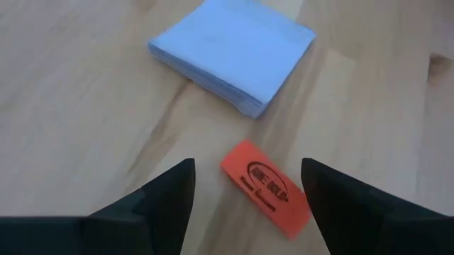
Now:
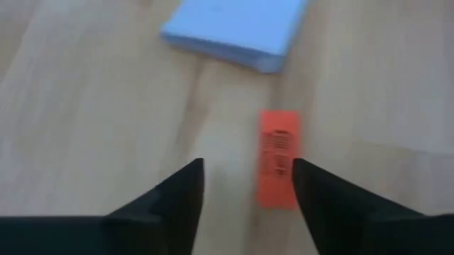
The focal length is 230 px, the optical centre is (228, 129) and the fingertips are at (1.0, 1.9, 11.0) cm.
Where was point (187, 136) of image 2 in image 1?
[148, 161]
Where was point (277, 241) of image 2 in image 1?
out of view
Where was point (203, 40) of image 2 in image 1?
[192, 66]
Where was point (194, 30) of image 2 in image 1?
[185, 53]
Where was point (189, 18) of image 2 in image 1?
[183, 38]
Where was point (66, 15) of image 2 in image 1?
out of view
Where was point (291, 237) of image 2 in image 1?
out of view
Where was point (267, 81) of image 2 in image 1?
[245, 123]
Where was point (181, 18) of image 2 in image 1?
[173, 36]
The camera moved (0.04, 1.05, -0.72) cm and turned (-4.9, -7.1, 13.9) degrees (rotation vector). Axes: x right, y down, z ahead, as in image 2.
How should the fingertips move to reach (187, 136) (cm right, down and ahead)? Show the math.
Match in image 1: (148, 161)
Lens distortion: small
With the camera's turn undone = (148, 161) rotated by (4.9, 7.1, -13.9) degrees = (186, 155)
Disparity in y = 155 - 136 = 19 px
Pixels from centre = 155 - 129 = 26 px
Depth = (focal length * move down - pixels from centre * move ahead) / disparity = (230 * 1.05 - 26 * (-0.72)) / 19 = (241.5 - (-18.72)) / 19 = 260.22 / 19 = 13.7 cm
Right of the camera = (x - centre x) * depth / focal length = (187 - 228) * 13.7 / 230 = -2.4 cm
Down from the camera = (y - centre y) * depth / focal length = (136 - 129) * 13.7 / 230 = 0.4 cm
Offset = (right, down, depth) - fingertips = (-2.4, 0.4, 13.7) - (1.0, 1.9, 11.0) = (-3.4, -1.5, 2.7) cm
If I closed now, would that point be between the fingertips? no
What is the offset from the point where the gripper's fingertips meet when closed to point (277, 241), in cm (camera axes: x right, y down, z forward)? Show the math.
Match in image 1: out of view, so can't triangulate
Estimated depth ≈ 11.2 cm
Right of the camera = (x - centre x) * depth / focal length = (277 - 228) * 11.2 / 230 = 2.4 cm
Down from the camera = (y - centre y) * depth / focal length = (241 - 129) * 11.2 / 230 = 5.5 cm
Offset = (right, down, depth) - fingertips = (2.4, 5.5, 11.2) - (1.0, 1.9, 11.0) = (1.4, 3.6, 0.2) cm
If I closed now, would that point be between the fingertips? no
